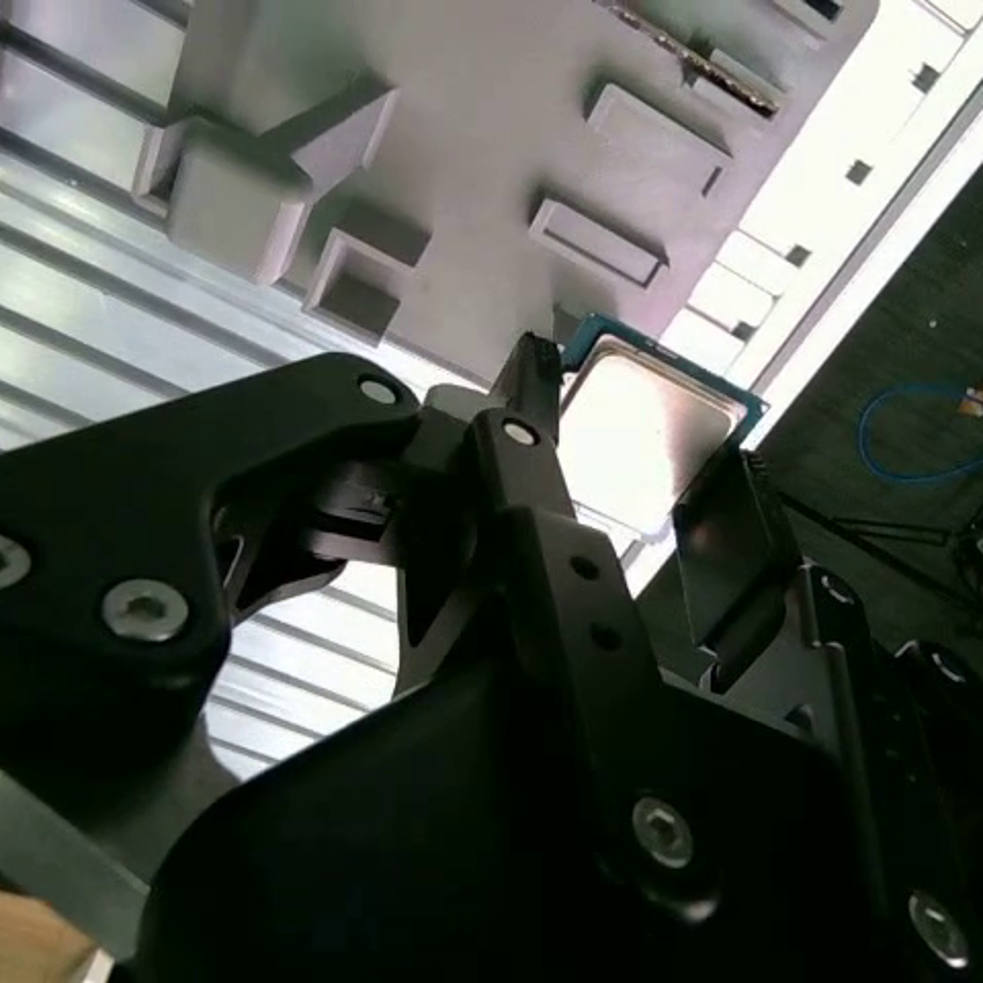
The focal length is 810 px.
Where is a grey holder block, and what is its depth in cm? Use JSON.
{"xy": [678, 154], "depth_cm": 30.9}
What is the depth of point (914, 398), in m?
1.332
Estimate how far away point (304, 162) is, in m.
0.222
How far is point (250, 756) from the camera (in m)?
0.532
